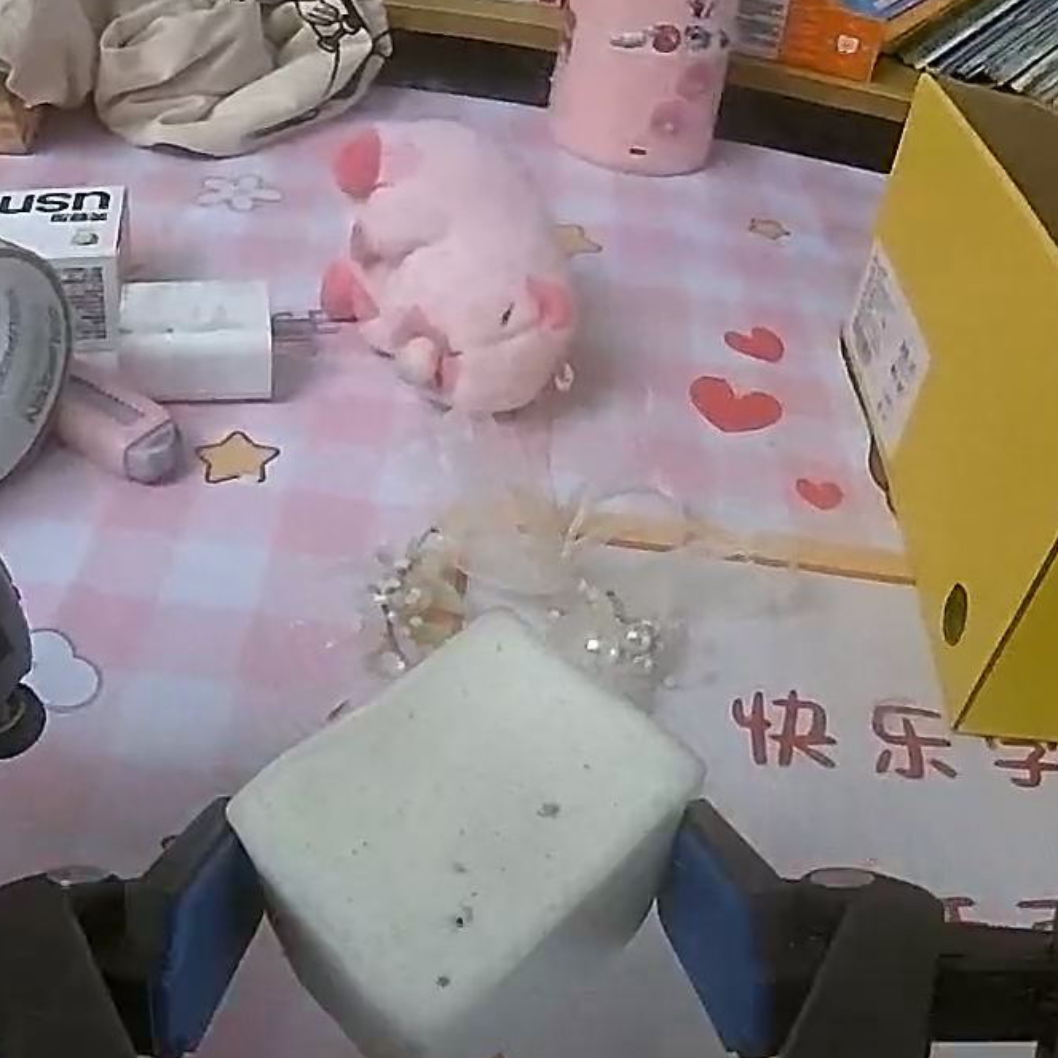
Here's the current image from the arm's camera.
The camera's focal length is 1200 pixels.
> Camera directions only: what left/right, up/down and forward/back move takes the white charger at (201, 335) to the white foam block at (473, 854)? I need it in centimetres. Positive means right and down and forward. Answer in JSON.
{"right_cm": 8.3, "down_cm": 10.0, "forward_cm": -24.5}
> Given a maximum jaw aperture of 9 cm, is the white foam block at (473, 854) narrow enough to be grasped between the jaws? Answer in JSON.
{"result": true}
